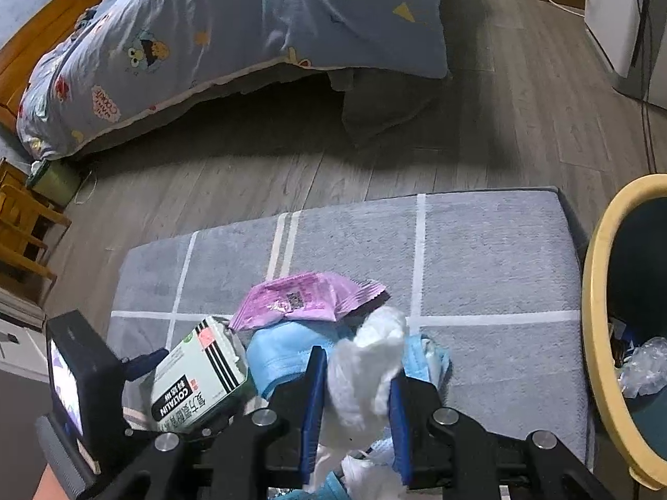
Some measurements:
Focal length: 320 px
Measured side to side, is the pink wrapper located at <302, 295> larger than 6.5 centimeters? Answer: nope
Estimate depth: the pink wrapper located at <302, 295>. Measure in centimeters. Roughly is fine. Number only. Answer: 24
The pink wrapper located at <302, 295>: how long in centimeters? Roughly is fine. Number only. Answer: 12
